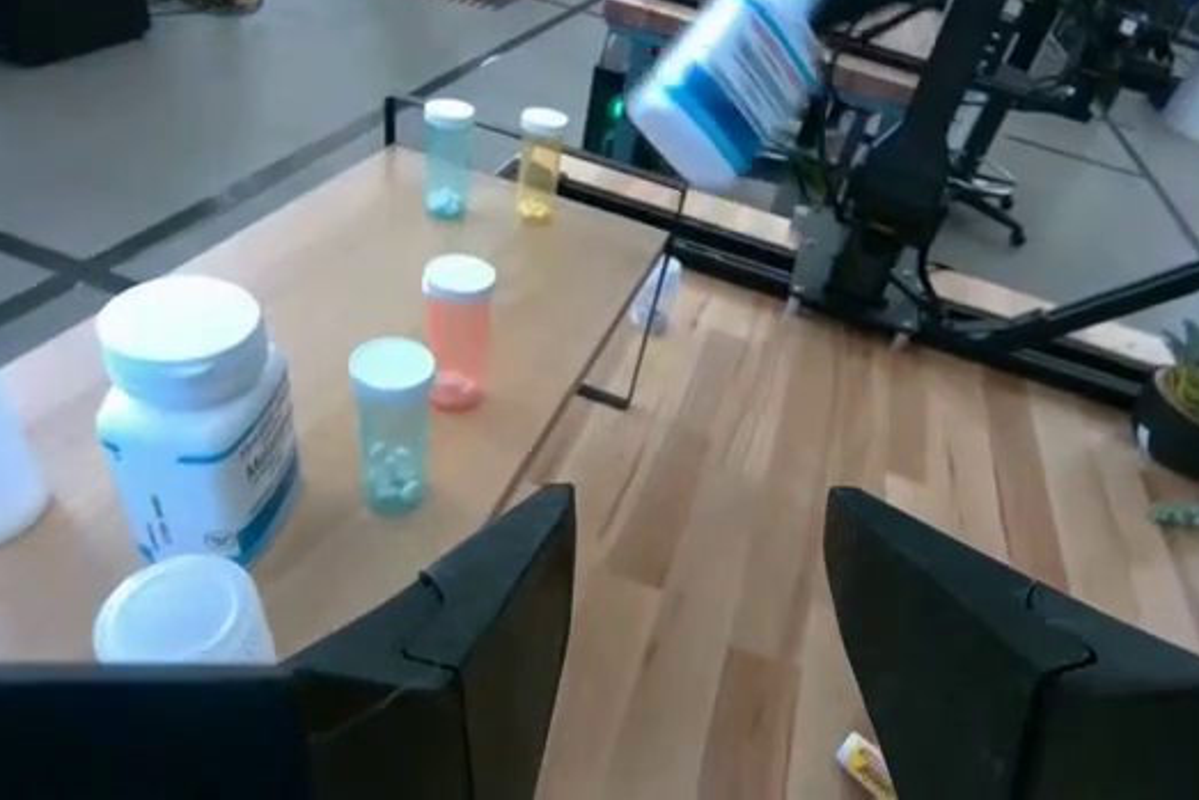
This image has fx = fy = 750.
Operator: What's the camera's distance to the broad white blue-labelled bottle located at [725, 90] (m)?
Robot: 0.313 metres
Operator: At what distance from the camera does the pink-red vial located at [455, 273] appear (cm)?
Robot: 28.1 centimetres
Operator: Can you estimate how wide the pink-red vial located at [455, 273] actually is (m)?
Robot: 0.025 metres
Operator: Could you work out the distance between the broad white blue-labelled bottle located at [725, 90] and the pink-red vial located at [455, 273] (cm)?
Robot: 13.8 centimetres
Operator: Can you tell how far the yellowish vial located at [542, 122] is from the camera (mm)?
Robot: 417 millimetres
